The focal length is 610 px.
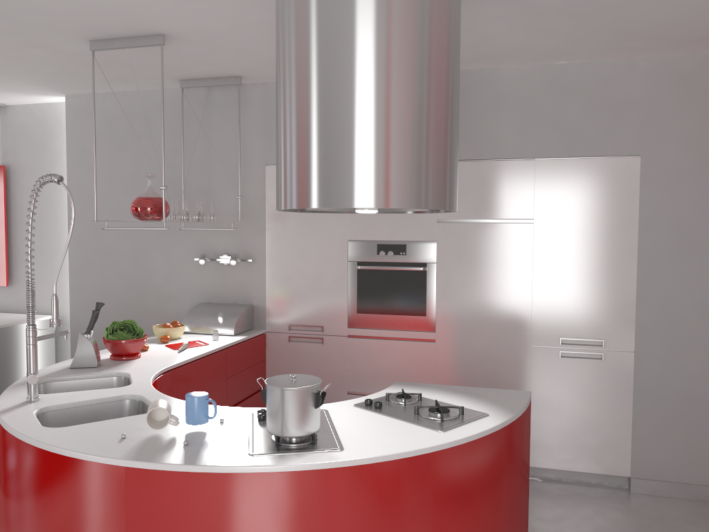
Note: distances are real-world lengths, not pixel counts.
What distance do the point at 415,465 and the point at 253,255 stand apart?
262 centimetres

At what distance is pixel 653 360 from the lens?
367 cm

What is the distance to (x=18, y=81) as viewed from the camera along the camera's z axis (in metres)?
4.26

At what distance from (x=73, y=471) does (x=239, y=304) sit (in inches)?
95.8

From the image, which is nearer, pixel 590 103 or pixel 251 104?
pixel 590 103

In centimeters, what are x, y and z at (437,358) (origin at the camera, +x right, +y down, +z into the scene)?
(55, 61, 402)

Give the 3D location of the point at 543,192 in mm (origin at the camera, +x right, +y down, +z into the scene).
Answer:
(1168, -450, 3786)

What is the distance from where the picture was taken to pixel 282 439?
203 cm

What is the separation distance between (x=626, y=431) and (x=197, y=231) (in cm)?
314

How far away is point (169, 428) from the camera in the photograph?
2.17 metres

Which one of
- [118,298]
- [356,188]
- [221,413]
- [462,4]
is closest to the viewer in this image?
[356,188]

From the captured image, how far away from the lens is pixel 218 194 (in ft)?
14.4

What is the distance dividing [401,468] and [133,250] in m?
3.28

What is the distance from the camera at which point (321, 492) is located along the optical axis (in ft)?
6.12

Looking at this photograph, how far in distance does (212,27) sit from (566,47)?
1913 millimetres

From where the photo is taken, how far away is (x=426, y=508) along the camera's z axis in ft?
6.58

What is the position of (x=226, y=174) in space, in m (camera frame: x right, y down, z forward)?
(-0.91, -0.65, 4.35)

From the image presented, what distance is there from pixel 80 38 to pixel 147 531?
2613mm

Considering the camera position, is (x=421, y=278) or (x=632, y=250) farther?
(x=421, y=278)

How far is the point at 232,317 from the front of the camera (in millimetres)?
4128

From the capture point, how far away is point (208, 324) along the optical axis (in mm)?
4125

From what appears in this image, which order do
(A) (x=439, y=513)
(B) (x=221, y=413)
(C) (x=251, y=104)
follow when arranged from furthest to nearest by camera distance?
(C) (x=251, y=104)
(B) (x=221, y=413)
(A) (x=439, y=513)

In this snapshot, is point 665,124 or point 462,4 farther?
point 665,124
